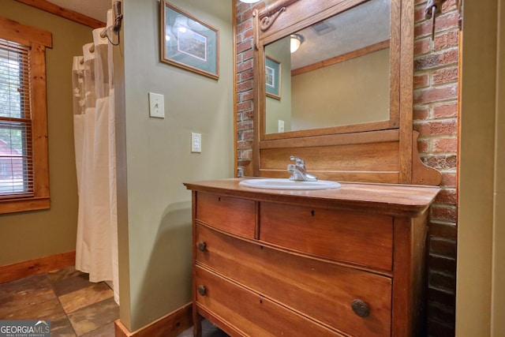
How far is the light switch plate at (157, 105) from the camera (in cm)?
125.3
